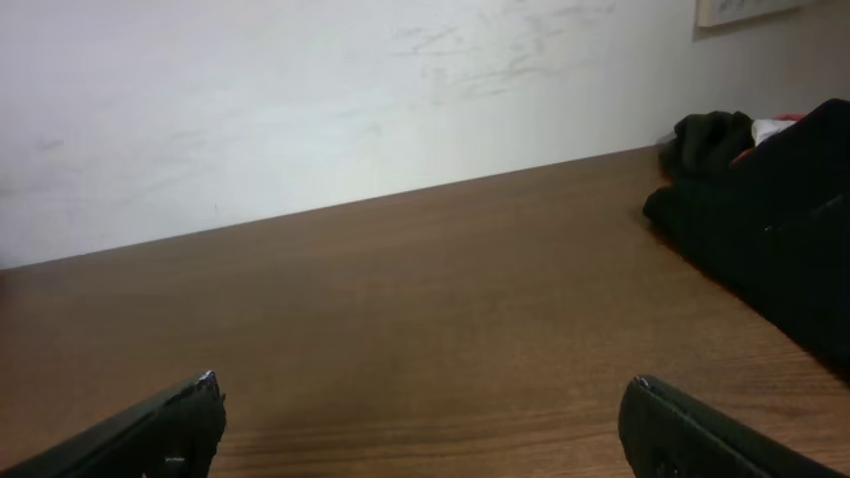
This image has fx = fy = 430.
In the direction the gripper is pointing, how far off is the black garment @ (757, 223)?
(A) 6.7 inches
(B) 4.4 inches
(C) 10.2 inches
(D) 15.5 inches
C
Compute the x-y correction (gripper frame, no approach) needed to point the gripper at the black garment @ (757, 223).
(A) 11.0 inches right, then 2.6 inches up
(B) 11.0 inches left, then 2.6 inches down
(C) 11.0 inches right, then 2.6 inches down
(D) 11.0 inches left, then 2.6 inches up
C
